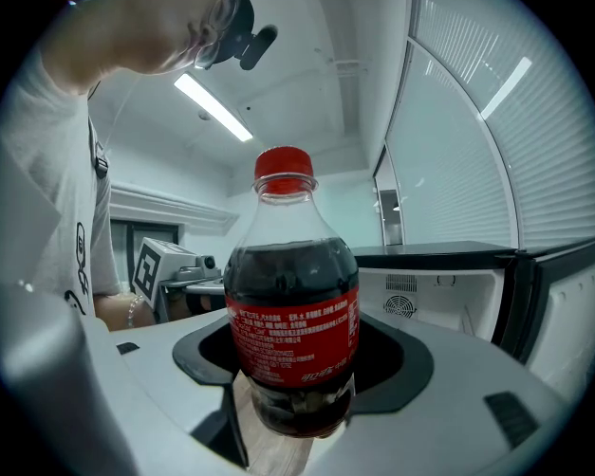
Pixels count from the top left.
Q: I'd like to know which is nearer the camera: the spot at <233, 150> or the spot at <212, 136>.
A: spot at <212, 136>
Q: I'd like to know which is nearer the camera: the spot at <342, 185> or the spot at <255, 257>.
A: spot at <255, 257>
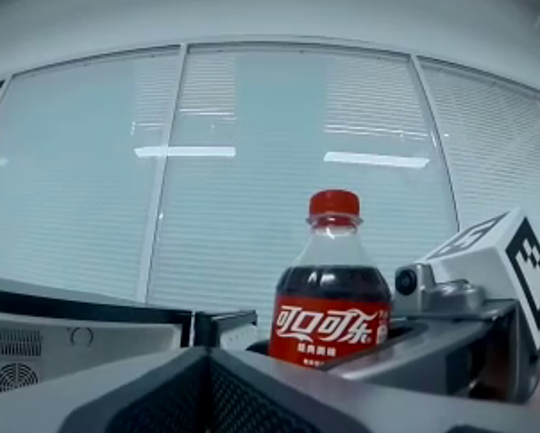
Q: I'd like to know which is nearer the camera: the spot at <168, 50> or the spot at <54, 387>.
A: spot at <54, 387>
